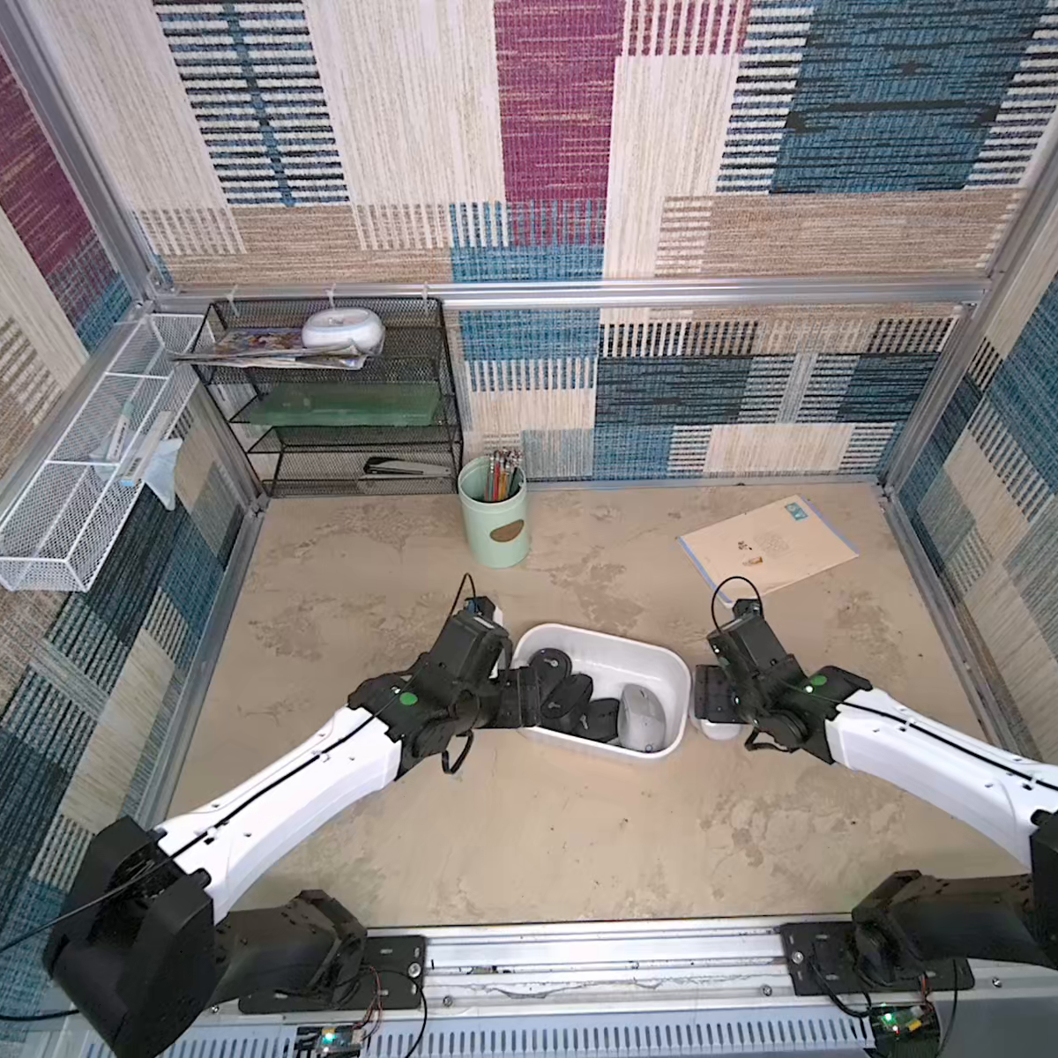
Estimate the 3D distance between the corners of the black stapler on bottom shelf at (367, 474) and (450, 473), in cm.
14.2
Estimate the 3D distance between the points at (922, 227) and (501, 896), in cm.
103.0
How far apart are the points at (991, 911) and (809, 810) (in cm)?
34.2
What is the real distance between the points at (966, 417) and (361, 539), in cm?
100.6
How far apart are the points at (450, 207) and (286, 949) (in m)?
0.848
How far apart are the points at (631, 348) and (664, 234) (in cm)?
18.7
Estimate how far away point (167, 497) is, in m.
0.792
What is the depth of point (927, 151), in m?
0.835
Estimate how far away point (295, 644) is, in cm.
102.5
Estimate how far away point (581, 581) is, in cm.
109.9
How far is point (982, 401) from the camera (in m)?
1.010
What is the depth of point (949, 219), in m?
0.899
